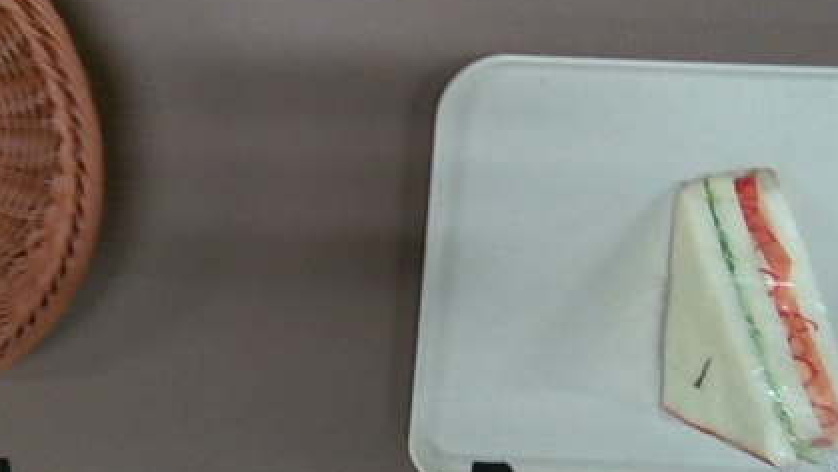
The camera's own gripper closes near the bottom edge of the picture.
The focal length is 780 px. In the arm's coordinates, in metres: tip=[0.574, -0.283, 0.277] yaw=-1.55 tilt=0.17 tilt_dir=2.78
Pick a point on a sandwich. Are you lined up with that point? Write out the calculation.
Sandwich: pixel (755, 317)
Spot straight below the gripper: (310, 157)
Gap right in the picture ≈ 0.220 m
Gap up in the picture ≈ -0.066 m
Picture right, in the arm's axes = (cos(yaw), sin(yaw)) = (cos(-1.55), sin(-1.55)) = (0.021, -1.000)
Picture up, in the arm's axes = (-sin(yaw), cos(yaw)) = (1.000, 0.021)
Move = gap right × picture right + gap up × picture up = 0.220 × (0.021, -1.000) + (-0.066) × (1.000, 0.021) = (-0.061, -0.221) m
Goal = tip + move = (0.574, -0.283) + (-0.061, -0.221) = (0.513, -0.504) m
Distance to move = √((-0.061)² + (-0.221)²) = 0.229 m
Lined up (within 0.02 m)? 0.229 ≥ 0.02, so no
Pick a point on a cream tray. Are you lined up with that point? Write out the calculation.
Cream tray: pixel (559, 271)
Spot straight below the gripper: (310, 157)
Gap right in the picture ≈ 0.141 m
Gap up in the picture ≈ -0.066 m
Picture right, in the arm's axes = (cos(yaw), sin(yaw)) = (cos(-1.55), sin(-1.55)) = (0.021, -1.000)
Picture up, in the arm's axes = (-sin(yaw), cos(yaw)) = (1.000, 0.021)
Move = gap right × picture right + gap up × picture up = 0.141 × (0.021, -1.000) + (-0.066) × (1.000, 0.021) = (-0.063, -0.142) m
Goal = tip + move = (0.574, -0.283) + (-0.063, -0.142) = (0.511, -0.425) m
Distance to move = √((-0.063)² + (-0.142)²) = 0.155 m
Lined up (within 0.02 m)? 0.155 ≥ 0.02, so no
